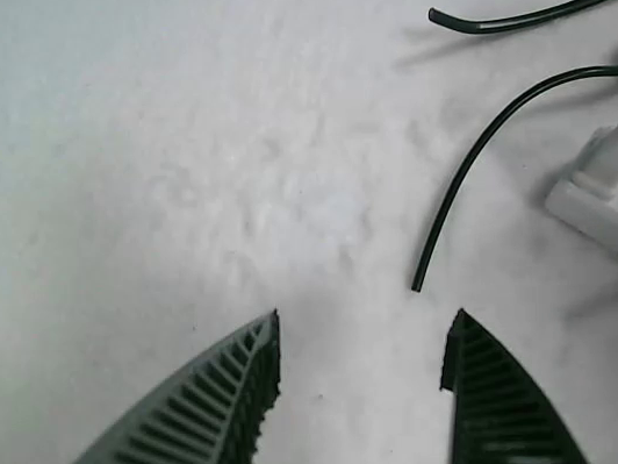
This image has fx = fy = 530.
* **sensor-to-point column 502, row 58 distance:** 185 millimetres
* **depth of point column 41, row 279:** 185 millimetres
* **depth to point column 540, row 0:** 189 millimetres
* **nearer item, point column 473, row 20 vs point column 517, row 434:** point column 517, row 434
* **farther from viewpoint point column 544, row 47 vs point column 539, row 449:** point column 544, row 47
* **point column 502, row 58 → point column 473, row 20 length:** 19 millimetres
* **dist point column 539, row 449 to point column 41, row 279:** 166 millimetres
